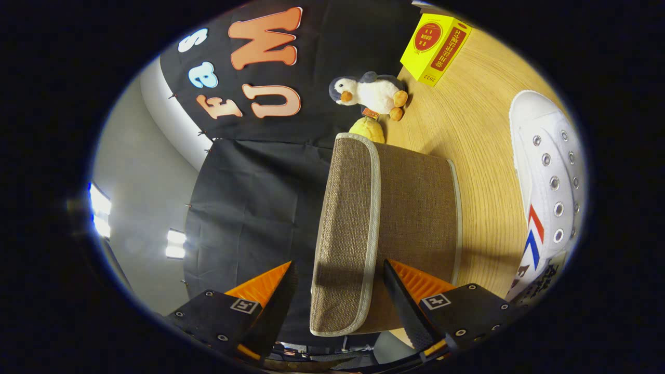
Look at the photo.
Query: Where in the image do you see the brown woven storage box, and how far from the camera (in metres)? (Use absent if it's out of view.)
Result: (415,208), 0.163 meters
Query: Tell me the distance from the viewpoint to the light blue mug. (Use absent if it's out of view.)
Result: absent
